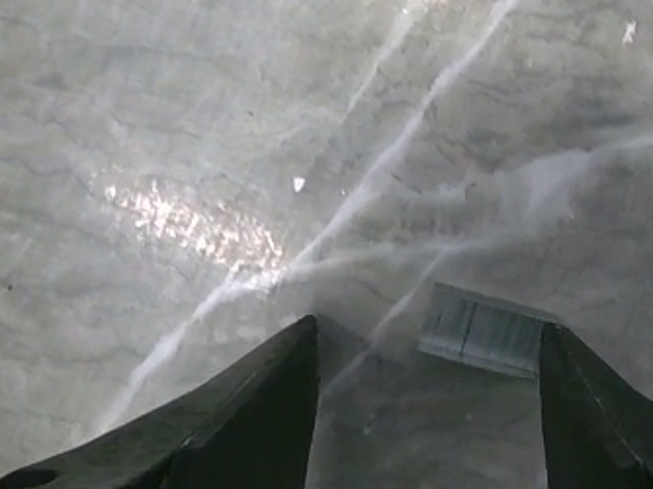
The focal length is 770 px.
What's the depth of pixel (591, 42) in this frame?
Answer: About 0.134 meters from the camera.
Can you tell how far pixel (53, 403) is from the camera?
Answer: About 0.167 meters.
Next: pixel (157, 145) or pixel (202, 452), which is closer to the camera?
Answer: Pixel (202, 452) is nearer.
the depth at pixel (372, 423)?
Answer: Depth: 0.156 meters.
